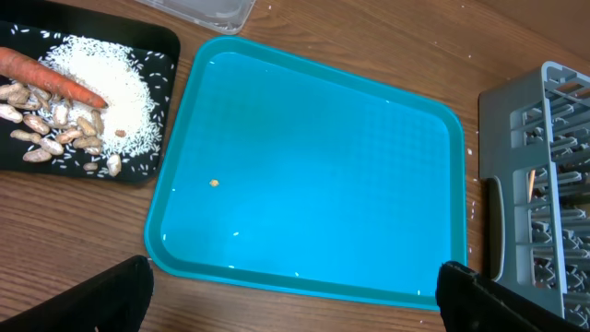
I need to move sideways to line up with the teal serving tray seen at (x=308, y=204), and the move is 16 mm right.
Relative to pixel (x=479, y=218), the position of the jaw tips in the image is lower.
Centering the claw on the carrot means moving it 272 mm left and 30 mm up.
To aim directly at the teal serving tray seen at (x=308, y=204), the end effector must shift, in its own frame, down.
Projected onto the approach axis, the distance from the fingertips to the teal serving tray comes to 248 mm.
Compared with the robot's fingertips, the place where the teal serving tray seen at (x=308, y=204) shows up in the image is higher.
